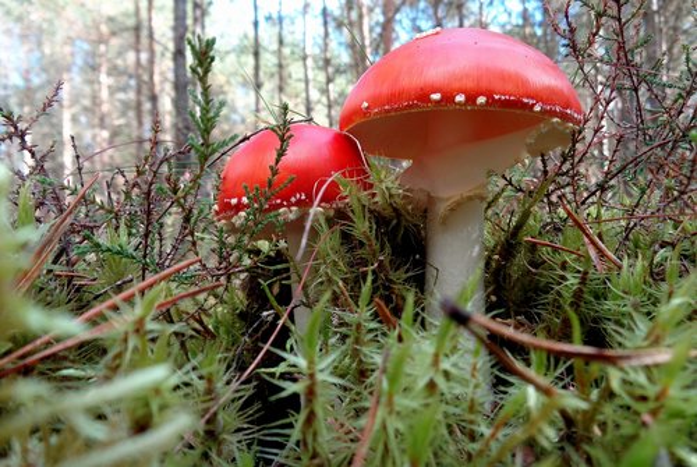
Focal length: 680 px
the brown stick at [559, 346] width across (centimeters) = 0.3
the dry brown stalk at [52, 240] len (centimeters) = 4.7
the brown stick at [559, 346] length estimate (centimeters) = 6.5
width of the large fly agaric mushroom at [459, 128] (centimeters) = 10.0
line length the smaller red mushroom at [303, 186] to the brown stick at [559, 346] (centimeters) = 15.8
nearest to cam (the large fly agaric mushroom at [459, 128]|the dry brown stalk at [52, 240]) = dry brown stalk
